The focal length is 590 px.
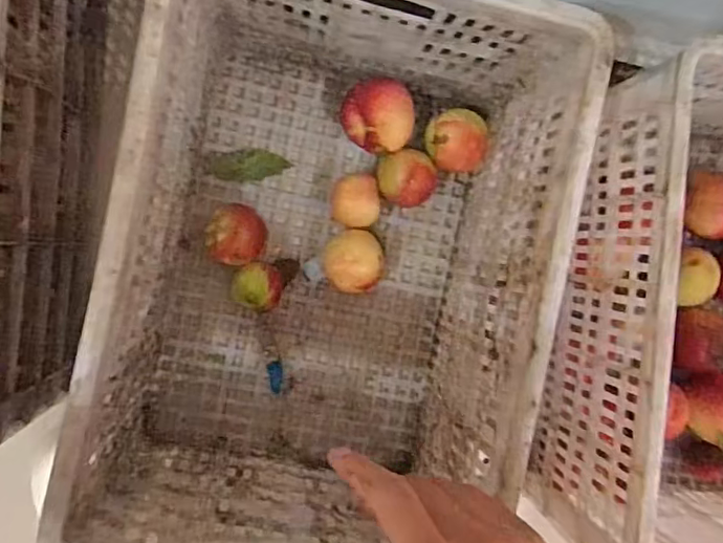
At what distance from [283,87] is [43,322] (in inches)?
13.75

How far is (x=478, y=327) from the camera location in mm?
558

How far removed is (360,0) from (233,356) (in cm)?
40.0

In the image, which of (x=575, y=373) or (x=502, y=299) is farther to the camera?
(x=575, y=373)

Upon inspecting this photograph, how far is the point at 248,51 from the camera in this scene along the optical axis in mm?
653

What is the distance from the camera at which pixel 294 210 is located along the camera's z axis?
678 mm

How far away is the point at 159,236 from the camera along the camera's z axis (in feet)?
1.616

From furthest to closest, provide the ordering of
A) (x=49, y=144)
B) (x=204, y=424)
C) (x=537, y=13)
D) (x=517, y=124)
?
(x=204, y=424) → (x=517, y=124) → (x=49, y=144) → (x=537, y=13)

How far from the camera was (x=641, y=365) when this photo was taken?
489 mm

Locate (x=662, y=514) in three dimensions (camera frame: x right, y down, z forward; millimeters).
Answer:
(350, 282, 684)

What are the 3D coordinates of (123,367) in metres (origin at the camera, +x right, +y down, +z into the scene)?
(-0.192, 0.077, 0.473)

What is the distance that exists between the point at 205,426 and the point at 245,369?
0.250 feet

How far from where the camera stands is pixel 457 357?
23.44 inches

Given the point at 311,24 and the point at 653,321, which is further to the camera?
the point at 311,24

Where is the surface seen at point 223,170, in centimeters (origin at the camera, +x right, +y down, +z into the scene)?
(-15.3, -11.2, 65.4)

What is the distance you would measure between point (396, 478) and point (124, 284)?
0.250 m

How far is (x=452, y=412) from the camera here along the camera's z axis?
59.1 cm

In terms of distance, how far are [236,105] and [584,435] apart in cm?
50.7

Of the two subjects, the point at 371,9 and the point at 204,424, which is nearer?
the point at 371,9

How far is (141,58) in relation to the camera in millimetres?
400

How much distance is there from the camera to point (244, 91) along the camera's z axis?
0.660 m

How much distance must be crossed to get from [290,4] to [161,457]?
45.8 cm

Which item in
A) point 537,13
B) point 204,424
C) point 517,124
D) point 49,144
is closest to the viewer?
point 537,13
